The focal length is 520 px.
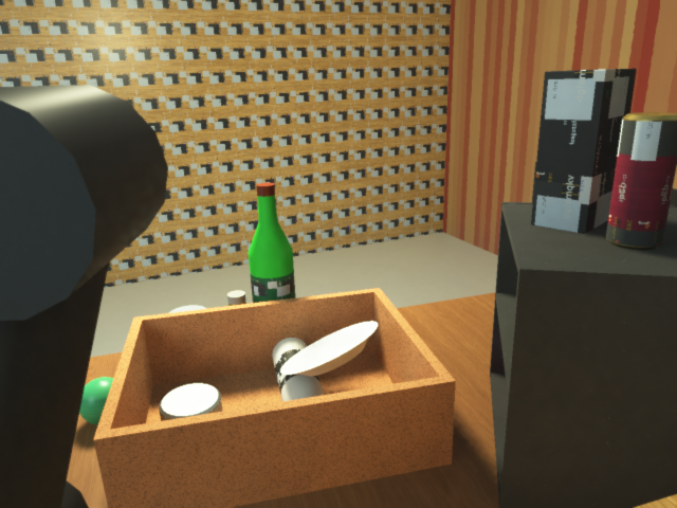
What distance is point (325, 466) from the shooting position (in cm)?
60.8

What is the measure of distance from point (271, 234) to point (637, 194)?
1.754ft

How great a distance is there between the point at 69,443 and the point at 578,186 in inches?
21.40

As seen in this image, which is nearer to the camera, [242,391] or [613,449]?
[613,449]

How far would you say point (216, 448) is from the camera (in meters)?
0.57

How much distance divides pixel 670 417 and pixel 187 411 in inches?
22.28

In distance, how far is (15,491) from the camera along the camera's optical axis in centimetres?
26.4

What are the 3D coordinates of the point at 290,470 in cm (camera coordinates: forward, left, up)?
(59.8, 5.6, -25.0)

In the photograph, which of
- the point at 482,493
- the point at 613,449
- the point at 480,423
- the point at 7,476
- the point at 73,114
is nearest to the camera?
the point at 73,114

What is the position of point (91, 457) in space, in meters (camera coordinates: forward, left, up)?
(0.683, 0.325, -0.268)

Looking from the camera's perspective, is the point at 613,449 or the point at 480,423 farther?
the point at 480,423

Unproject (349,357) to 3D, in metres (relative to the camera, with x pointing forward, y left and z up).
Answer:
(0.697, -0.015, -0.139)

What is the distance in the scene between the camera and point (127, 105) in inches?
10.78

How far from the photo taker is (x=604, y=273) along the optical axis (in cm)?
47.5

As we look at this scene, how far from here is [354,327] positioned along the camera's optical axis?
0.80 m

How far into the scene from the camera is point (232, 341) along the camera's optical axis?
2.768 ft

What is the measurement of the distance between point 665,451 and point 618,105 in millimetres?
369

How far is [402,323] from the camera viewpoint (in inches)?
29.93

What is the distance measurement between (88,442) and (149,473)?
0.687 ft

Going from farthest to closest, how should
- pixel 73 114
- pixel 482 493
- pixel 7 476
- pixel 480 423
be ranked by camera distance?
pixel 480 423
pixel 482 493
pixel 7 476
pixel 73 114

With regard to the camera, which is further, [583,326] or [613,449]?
[613,449]

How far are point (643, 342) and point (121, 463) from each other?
1.761ft

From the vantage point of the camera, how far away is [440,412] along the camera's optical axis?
0.62 meters
